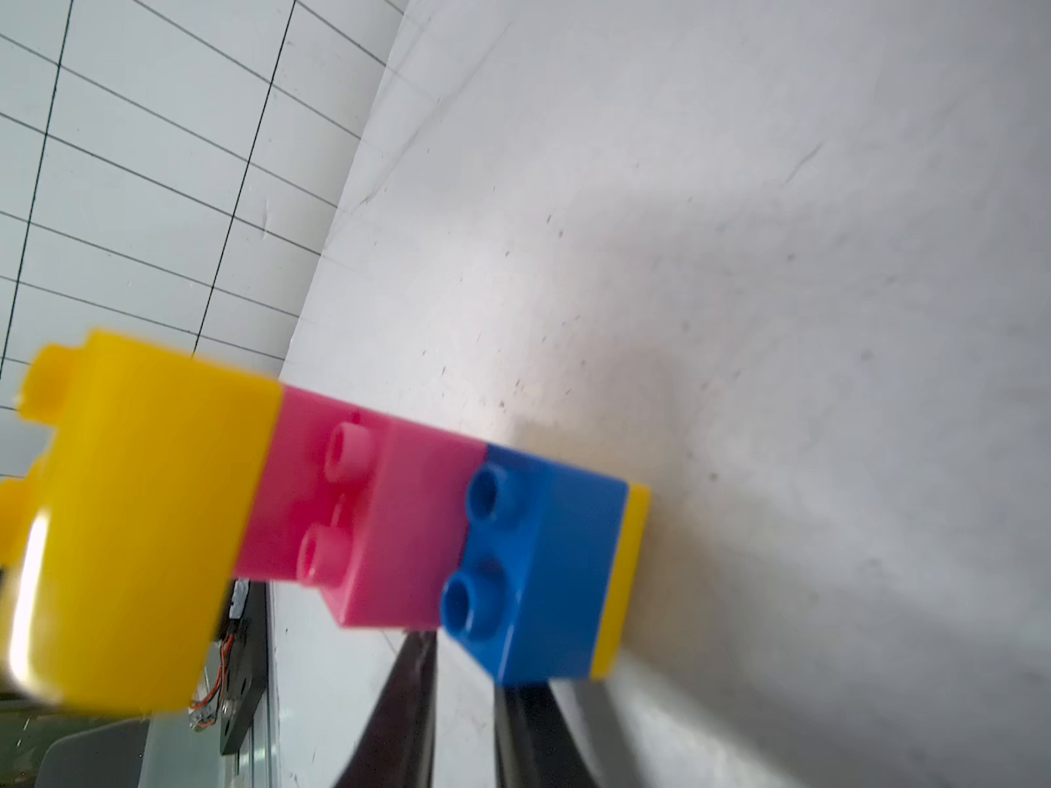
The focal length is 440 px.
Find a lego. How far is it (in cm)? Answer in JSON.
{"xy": [533, 605], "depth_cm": 6.8}
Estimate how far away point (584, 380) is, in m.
0.110
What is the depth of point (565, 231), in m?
0.130
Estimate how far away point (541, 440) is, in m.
0.119
